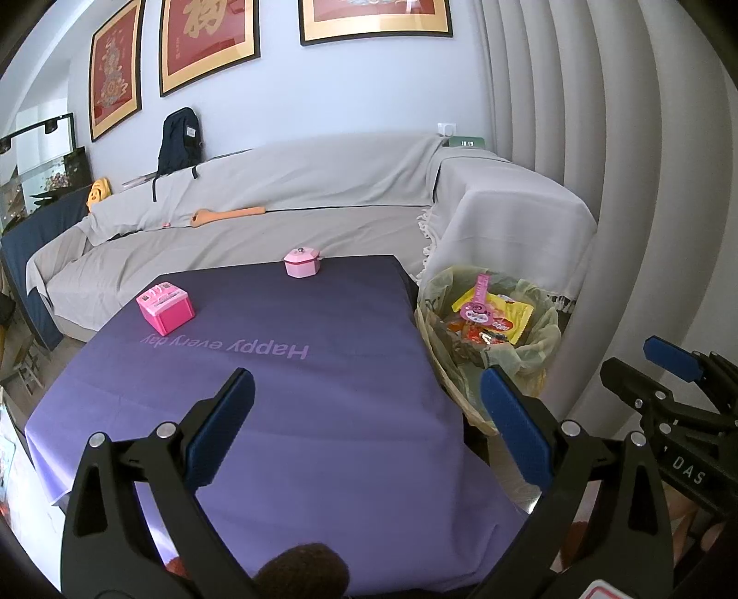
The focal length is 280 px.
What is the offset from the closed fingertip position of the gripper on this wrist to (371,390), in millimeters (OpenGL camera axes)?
(6, -61, -139)

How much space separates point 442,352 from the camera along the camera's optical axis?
0.353 metres

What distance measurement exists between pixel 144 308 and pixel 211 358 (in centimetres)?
18.3

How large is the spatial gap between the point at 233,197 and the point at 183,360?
102.4 centimetres

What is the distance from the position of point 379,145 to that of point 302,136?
1.500ft

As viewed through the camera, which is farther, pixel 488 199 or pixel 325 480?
pixel 488 199

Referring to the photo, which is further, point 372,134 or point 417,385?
point 372,134

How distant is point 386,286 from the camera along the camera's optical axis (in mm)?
457

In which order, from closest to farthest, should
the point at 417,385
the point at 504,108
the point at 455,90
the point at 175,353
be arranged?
1. the point at 417,385
2. the point at 175,353
3. the point at 504,108
4. the point at 455,90

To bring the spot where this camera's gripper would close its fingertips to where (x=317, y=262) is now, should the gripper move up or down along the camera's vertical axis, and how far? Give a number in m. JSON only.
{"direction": "up", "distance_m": 0.095}

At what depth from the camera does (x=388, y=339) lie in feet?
1.119

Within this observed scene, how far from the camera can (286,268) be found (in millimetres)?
528

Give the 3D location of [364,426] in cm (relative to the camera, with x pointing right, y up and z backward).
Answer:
(-0.1, -11.8, -23.3)

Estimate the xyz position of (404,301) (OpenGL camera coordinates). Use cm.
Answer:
(5.8, -1.0, -42.0)

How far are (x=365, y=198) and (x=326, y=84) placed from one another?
636 millimetres

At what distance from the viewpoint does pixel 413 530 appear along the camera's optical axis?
0.146 metres

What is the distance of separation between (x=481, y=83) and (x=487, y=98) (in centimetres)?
8.3

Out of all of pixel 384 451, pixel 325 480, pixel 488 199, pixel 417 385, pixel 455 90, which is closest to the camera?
pixel 325 480

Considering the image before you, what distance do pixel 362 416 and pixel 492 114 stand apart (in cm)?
119.3

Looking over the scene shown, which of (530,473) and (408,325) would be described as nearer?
(530,473)

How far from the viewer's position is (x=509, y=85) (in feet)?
2.305

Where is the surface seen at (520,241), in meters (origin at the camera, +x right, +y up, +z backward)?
(0.298, 0.101, -0.480)

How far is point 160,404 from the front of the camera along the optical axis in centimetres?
24.3

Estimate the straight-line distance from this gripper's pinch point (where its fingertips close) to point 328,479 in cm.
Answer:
12.8

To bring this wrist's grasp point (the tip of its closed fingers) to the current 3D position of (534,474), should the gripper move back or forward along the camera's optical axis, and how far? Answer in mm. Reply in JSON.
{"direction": "back", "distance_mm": 73}

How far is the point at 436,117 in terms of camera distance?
42.74 inches

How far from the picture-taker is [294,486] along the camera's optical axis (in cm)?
18.1
